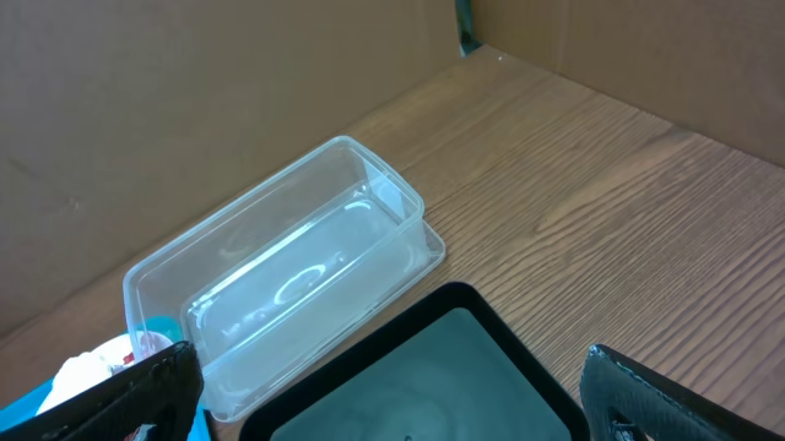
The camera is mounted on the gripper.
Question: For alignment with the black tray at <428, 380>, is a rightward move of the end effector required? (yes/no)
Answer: Yes

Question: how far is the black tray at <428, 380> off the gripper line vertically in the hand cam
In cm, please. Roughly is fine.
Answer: Target offset 24 centimetres down.

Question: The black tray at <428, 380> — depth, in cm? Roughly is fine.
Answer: The camera is 40 centimetres from the black tray at <428, 380>.

